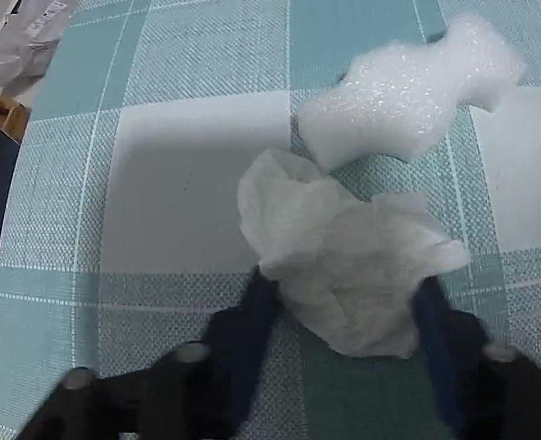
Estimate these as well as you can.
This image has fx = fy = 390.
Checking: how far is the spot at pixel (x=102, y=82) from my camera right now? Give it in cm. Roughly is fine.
17 centimetres, roughly.
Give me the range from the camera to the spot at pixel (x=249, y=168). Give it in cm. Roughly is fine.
13 centimetres.
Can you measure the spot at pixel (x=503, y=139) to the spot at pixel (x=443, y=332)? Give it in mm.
91 millimetres
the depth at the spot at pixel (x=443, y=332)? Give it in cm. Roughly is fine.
Estimated at 8 centimetres.
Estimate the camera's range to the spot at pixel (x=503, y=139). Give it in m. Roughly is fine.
Looks like 0.13 metres.
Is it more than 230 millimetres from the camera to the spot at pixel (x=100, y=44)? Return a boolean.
False
